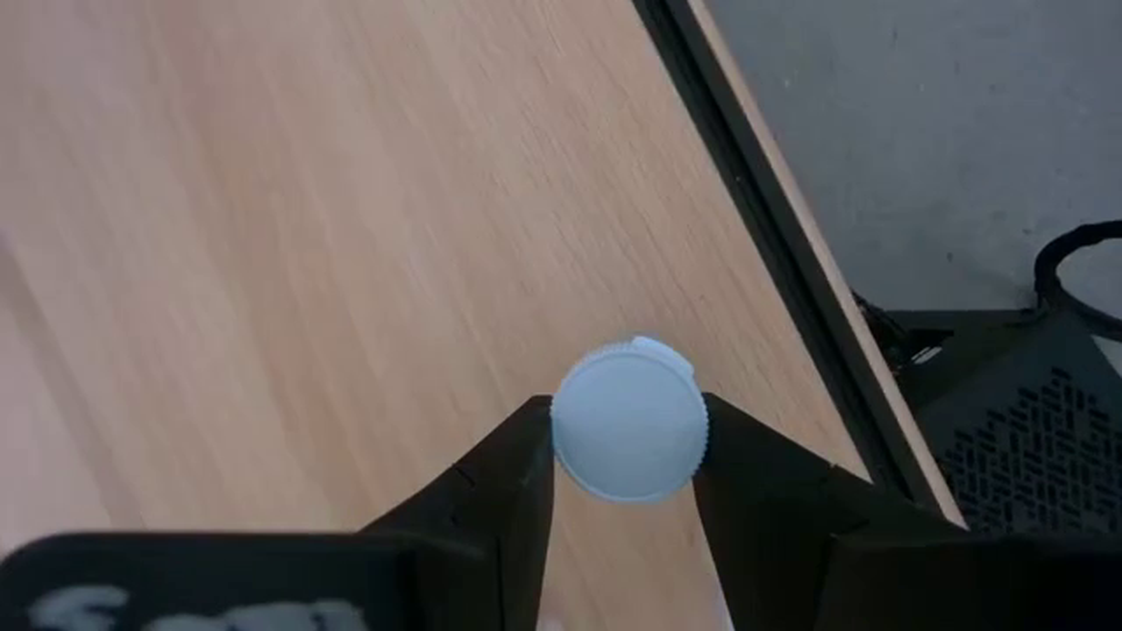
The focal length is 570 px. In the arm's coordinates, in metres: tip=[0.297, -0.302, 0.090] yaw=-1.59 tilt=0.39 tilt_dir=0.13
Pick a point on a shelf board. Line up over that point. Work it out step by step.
Shelf board: at (351, 209)
Where the gripper would land: (619, 416)
Gap right in the picture ≈ -0.075 m
Gap up in the picture ≈ 0.051 m
Picture right, in the arm's axes = (cos(yaw), sin(yaw)) = (cos(-1.59), sin(-1.59)) = (-0.019, -1.000)
Picture up, in the arm's axes = (-sin(yaw), cos(yaw)) = (1.000, -0.019)
Move = gap right × picture right + gap up × picture up = -0.075 × (-0.019, -1.000) + 0.051 × (1.000, -0.019) = (0.052, 0.074) m
New position = tip + move = (0.297, -0.302) + (0.052, 0.074) = (0.349, -0.228) m
Distance to move = √(0.052² + 0.074²) = 0.090 m
Lined up already (within 0.02 m)? 0.090 ≥ 0.02, so no
